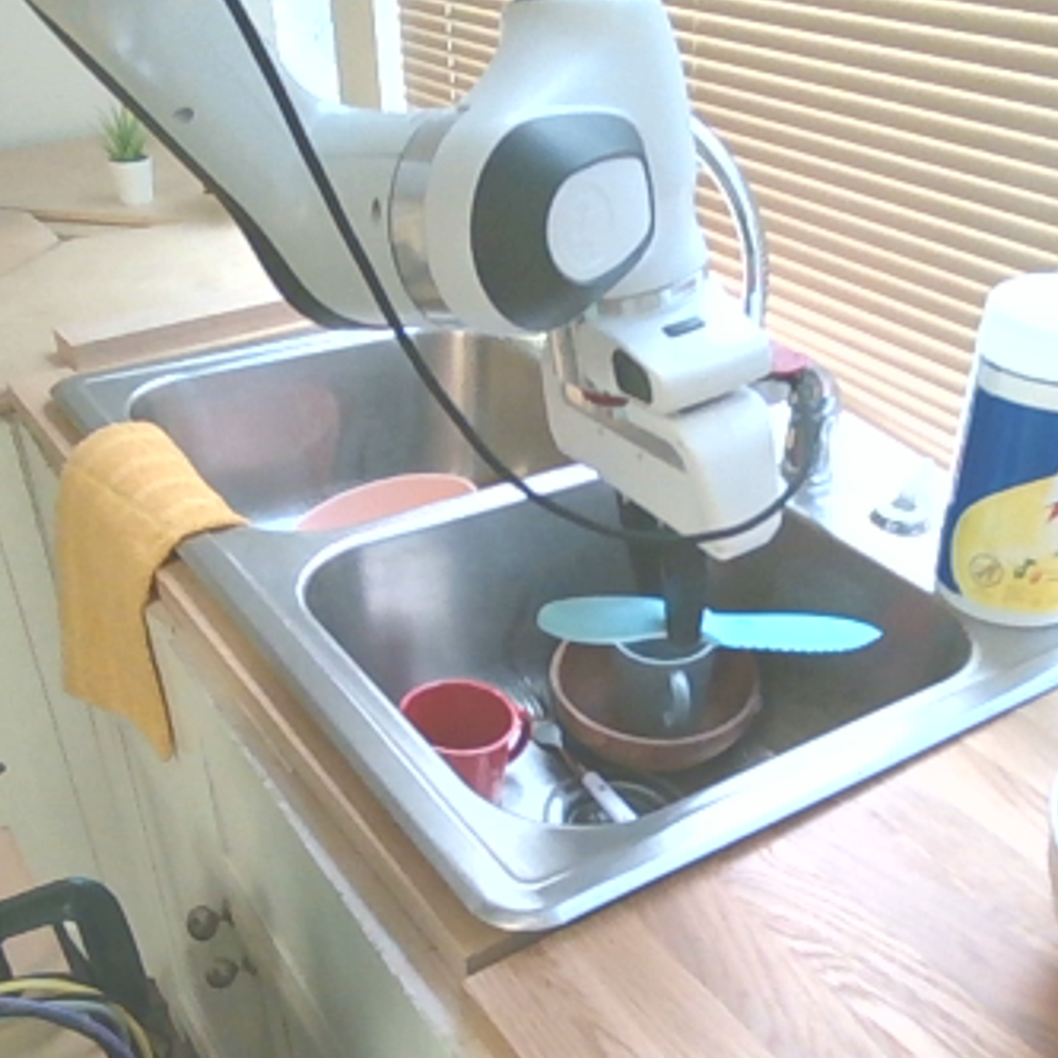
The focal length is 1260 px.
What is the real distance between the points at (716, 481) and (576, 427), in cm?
16.2
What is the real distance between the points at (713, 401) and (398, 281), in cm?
15.3
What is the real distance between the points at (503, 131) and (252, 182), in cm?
11.8
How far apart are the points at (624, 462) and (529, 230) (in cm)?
19.9
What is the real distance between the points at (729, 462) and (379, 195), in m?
0.20
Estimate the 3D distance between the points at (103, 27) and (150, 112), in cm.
6.7
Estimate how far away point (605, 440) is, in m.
0.70
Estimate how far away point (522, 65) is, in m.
0.53
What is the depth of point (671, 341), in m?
0.59
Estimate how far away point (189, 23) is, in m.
0.49
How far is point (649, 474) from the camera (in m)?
0.67
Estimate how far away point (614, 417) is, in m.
0.68
